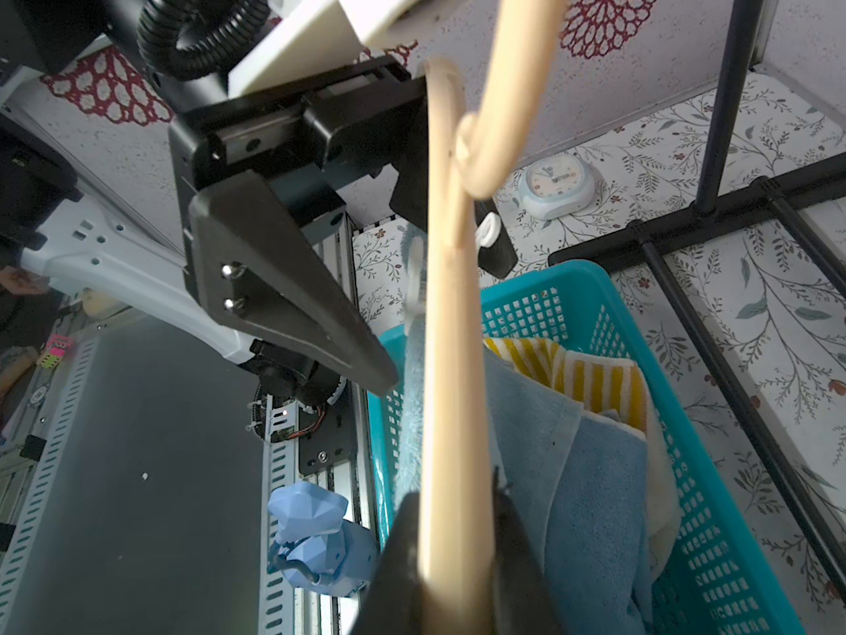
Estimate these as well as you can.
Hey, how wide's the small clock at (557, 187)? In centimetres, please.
11.4
